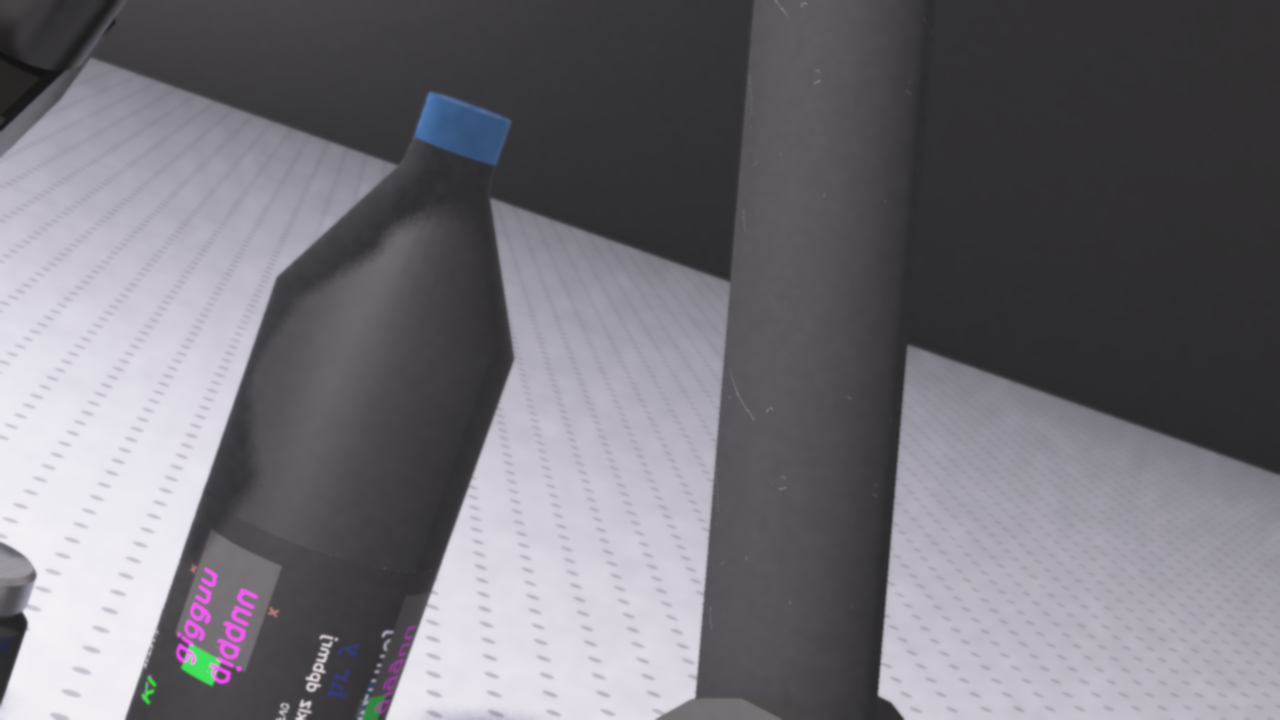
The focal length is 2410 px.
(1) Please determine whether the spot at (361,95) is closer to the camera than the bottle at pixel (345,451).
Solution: no
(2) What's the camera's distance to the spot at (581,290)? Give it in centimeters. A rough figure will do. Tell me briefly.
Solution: Close to 331 cm.
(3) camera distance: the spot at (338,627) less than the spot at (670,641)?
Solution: yes
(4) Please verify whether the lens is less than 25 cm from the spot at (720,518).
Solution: no
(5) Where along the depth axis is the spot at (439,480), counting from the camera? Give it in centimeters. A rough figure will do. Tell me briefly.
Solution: 83 cm.
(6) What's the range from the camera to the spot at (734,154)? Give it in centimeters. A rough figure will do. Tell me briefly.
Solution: It's 423 cm away.
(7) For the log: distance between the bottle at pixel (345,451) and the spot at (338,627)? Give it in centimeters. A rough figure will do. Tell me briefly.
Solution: Roughly 6 cm in a straight line.
